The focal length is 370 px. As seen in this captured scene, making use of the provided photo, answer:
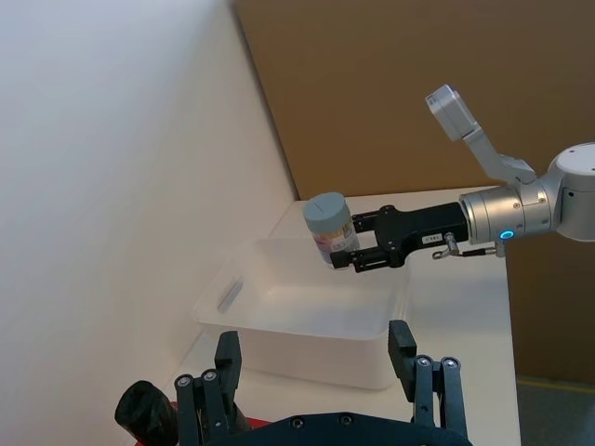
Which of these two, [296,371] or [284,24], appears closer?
[296,371]

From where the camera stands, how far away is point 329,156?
89.1cm

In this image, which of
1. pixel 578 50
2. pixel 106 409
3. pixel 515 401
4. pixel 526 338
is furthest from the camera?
pixel 526 338

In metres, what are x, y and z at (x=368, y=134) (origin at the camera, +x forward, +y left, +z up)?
(0.822, -0.157, 0.187)

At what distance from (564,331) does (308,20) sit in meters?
1.01

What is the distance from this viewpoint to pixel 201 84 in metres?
0.69

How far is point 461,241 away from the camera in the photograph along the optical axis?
0.40 metres

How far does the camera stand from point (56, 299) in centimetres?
44.4

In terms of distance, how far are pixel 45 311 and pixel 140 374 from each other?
18.1cm

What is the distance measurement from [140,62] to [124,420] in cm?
49.2

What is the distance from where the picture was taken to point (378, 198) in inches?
35.18

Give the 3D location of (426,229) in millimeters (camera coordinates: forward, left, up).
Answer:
(397, -138, -12)

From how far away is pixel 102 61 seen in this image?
50.8 cm

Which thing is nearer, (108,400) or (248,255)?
(108,400)

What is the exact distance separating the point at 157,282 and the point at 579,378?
3.885ft

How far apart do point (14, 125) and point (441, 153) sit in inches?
28.96

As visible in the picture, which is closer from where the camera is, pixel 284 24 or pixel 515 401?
pixel 515 401

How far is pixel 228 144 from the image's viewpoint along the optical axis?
2.494 ft

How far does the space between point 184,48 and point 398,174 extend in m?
0.52

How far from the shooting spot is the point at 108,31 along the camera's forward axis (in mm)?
514

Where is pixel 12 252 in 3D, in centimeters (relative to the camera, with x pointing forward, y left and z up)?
(40.6, 32.0, -3.9)

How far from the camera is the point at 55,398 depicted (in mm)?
435

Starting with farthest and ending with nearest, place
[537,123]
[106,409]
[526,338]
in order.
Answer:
[526,338]
[537,123]
[106,409]
